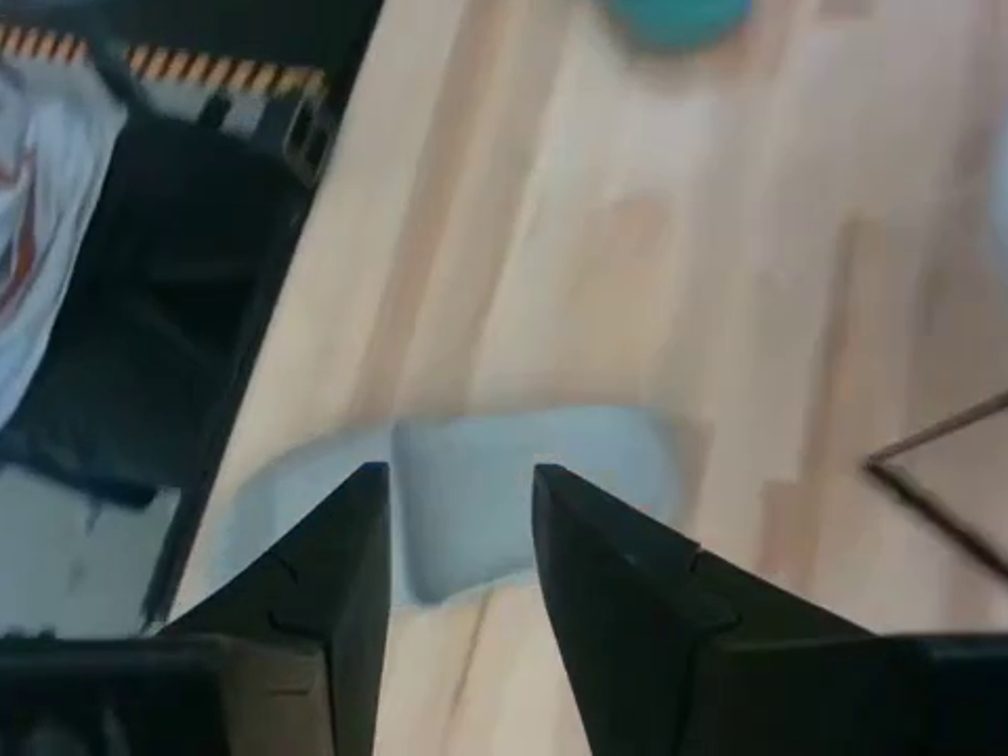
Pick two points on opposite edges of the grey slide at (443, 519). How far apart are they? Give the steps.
True size ≈ 9.2 cm
Endpoints: (435, 420), (450, 598)
Apparent size = √((450 − 435)² + (598 − 420)²) = 179 px
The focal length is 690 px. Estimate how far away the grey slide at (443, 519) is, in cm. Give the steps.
Distance from the camera = focal length × true size ÷ apparent size = 690 × 9.2 ÷ 179 = 35.5 cm
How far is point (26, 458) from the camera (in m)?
0.737
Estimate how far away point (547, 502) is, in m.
0.095
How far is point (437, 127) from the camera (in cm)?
45.8
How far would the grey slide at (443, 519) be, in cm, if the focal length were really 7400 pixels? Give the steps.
Distance from the camera = focal length × true size ÷ apparent size = 7400 × 9.2 ÷ 179 = 380.3 cm
